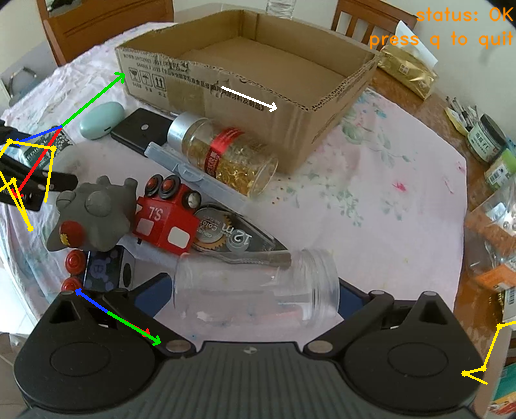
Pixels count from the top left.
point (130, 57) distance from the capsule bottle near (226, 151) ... 7 inches
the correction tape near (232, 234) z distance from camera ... 7 inches
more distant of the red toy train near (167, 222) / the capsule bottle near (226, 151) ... the capsule bottle
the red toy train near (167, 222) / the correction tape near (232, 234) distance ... 2 inches
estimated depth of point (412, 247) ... 8 inches
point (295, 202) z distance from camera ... 8 inches
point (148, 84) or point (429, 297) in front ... point (429, 297)
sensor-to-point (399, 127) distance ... 11 inches
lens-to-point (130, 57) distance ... 8 inches
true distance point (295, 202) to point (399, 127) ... 9 inches
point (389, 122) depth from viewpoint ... 11 inches
